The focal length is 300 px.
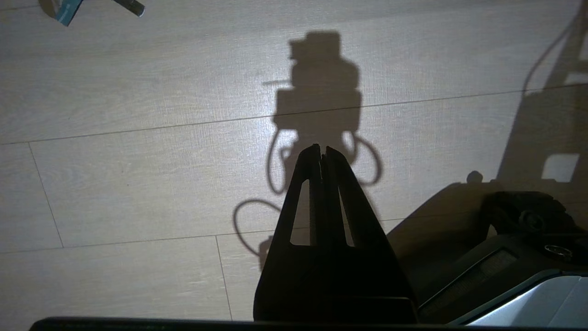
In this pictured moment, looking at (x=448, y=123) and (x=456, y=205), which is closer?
(x=448, y=123)

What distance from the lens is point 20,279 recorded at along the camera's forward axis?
565 mm

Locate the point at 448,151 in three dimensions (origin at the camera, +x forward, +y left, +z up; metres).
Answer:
(0.482, -0.248, 0.028)

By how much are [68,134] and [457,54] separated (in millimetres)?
629

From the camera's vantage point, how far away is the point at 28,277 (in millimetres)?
563

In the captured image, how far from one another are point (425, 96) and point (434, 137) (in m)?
0.066

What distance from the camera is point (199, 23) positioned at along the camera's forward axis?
439mm

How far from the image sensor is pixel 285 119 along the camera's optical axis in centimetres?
47.3

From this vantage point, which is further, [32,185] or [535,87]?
[32,185]

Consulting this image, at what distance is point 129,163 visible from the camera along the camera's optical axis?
49.9 cm

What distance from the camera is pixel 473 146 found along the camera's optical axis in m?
0.480

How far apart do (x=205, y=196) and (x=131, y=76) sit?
0.728ft

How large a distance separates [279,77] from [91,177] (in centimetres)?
36.2

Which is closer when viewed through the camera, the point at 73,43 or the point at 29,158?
the point at 73,43

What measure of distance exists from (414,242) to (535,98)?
0.294 metres

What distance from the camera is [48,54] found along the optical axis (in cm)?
45.6

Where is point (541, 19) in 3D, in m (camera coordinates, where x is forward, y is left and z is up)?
(0.430, -0.356, 0.215)

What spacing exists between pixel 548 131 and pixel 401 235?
28.4 centimetres

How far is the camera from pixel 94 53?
0.454m

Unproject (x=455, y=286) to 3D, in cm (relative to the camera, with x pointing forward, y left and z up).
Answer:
(32.5, -17.5, -12.9)

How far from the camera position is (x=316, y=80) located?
0.458 m
